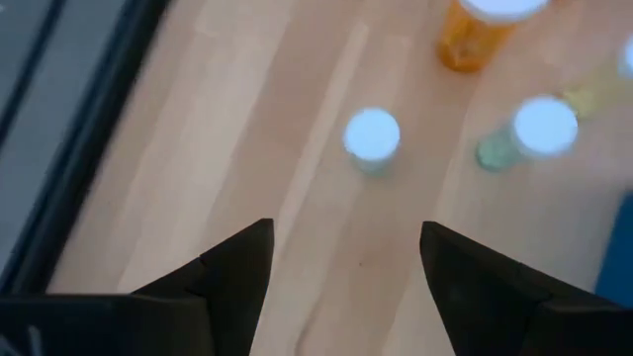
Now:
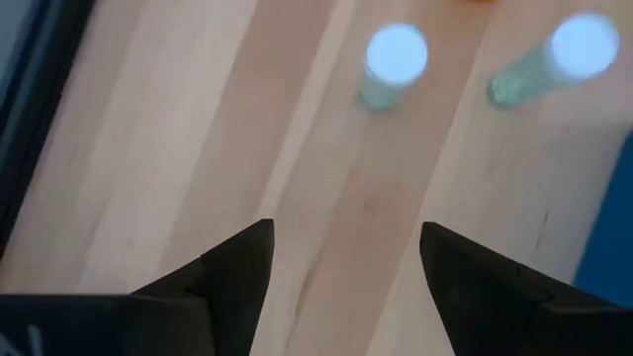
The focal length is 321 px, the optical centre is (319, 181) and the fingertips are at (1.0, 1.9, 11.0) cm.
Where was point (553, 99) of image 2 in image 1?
[542, 163]
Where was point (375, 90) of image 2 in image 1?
[361, 160]
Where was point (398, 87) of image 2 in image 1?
[376, 161]
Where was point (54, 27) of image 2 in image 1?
[103, 103]
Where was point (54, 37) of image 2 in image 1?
[102, 110]
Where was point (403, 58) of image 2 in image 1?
[378, 137]
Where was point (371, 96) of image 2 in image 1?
[360, 163]
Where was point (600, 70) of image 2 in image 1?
[565, 144]
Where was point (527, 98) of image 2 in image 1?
[515, 162]
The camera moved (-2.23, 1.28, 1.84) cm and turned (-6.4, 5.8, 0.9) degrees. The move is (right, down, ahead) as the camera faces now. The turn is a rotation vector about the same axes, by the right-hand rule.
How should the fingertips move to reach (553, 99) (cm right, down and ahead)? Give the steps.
In image 1: (542, 163)
Lens distortion: small
With the camera's turn undone = (542, 163) rotated by (6.4, -5.8, -0.9) degrees = (499, 126)
Parallax in x = 499 - 553 = -54 px
Pixels from centre = 499 - 319 = 180 px
Depth = (focal length * move right - pixels from centre * move ahead) / parallax = (321 * (-2.23) - 180 * 1.84) / (-54) = (-715.83 - 331.2) / (-54) = -1047.03 / (-54) = 19.4 cm
Right of the camera ≈ 14.3 cm
Down from the camera ≈ -5.0 cm
Offset = (right, down, depth) - fingertips = (14.3, -5.0, 19.4) - (1.0, 1.9, 11.0) = (13.3, -6.9, 8.4) cm
Between the fingers? no
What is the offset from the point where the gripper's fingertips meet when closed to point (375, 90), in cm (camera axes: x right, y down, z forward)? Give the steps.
In image 1: (361, 160)
Lens distortion: small
With the camera's turn undone = (361, 160) rotated by (6.4, -5.8, -0.9) degrees = (328, 123)
Parallax in x = 328 - 375 = -47 px
Pixels from centre = 328 - 319 = 9 px
Depth = (focal length * move right - pixels from centre * move ahead) / parallax = (321 * (-2.23) - 9 * 1.84) / (-47) = (-715.83 - 16.56) / (-47) = -732.39 / (-47) = 15.6 cm
Right of the camera = (x - centre x) * depth / focal length = (375 - 319) * 15.6 / 321 = 2.7 cm
Down from the camera = (y - centre y) * depth / focal length = (90 - 181) * 15.6 / 321 = -4.4 cm
Offset = (right, down, depth) - fingertips = (2.7, -4.4, 15.6) - (1.0, 1.9, 11.0) = (1.7, -6.3, 4.6) cm
Between the fingers? no
